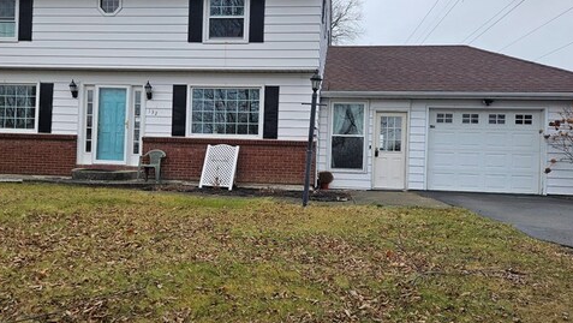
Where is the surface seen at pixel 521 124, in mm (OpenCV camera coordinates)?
(5883, -931, 11585)

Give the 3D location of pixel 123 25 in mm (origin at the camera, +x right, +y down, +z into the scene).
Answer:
(-3928, -3265, 11210)

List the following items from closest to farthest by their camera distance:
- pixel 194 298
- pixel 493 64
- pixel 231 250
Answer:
pixel 194 298 < pixel 231 250 < pixel 493 64

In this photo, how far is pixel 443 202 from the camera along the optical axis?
9380 millimetres

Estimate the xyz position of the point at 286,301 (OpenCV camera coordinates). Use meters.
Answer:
(0.00, 0.98, 3.25)

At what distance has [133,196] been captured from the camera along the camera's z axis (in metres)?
8.05

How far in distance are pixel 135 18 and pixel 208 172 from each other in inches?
163

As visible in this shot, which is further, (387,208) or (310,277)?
(387,208)

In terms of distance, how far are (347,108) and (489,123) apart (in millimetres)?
3574

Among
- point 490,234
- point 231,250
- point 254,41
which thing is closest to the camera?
point 231,250

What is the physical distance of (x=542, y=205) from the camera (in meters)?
9.31

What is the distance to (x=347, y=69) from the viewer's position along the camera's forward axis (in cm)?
1313

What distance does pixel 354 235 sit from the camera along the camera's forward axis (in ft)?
17.6

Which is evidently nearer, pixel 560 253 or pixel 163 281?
pixel 163 281

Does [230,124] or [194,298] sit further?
[230,124]

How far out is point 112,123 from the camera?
11.5 m

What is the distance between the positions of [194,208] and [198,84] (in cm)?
494

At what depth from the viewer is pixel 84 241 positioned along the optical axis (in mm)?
4657

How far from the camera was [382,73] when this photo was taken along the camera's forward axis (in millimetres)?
12723

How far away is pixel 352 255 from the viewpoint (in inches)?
178

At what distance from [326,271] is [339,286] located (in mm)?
336

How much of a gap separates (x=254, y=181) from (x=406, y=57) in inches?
263

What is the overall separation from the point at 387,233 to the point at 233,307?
9.65ft
